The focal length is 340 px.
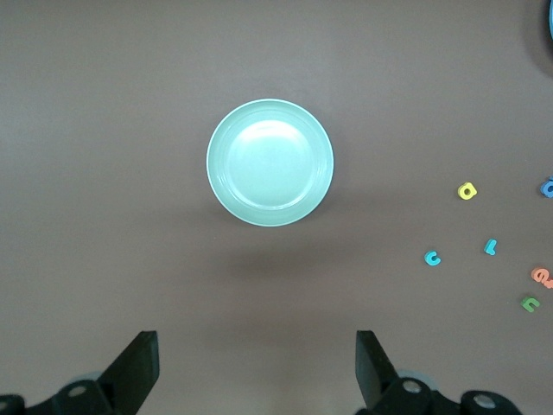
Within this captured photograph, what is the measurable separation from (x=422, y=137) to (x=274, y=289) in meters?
0.35

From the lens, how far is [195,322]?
0.61 m

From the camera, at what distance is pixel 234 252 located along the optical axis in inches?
22.75

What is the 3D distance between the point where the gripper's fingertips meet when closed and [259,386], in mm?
542

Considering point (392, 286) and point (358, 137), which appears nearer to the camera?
point (358, 137)

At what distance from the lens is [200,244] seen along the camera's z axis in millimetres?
575

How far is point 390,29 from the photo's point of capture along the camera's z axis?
1.648ft

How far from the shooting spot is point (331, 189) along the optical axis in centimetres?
55.4

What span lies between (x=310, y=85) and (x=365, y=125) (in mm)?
107

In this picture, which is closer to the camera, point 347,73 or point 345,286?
point 347,73

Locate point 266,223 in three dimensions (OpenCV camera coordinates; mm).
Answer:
(-20, 20, 542)

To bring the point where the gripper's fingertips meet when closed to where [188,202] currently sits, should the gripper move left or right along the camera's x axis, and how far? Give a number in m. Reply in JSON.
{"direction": "left", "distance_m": 0.141}

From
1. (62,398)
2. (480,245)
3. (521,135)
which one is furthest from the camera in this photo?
(480,245)

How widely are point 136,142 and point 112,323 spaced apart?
33.3cm

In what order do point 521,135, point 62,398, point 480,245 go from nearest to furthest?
point 62,398, point 521,135, point 480,245

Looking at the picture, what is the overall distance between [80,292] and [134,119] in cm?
32.4

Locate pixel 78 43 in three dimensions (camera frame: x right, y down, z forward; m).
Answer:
(-0.309, -0.258, 0.510)

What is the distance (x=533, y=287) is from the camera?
0.59 metres

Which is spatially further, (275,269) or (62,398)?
(275,269)

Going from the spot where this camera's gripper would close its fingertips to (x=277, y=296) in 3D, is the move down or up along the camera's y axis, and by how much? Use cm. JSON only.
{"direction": "down", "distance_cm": 9.0}

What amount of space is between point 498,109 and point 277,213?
388mm

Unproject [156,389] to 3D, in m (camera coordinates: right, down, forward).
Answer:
(-0.235, 0.342, 0.637)

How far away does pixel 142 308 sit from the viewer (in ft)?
1.97

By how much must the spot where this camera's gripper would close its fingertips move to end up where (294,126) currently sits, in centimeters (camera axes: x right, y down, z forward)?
(3.4, -19.4, 35.9)

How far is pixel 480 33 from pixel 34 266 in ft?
2.72

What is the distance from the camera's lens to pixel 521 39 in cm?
50.4

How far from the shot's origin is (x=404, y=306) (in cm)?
59.7
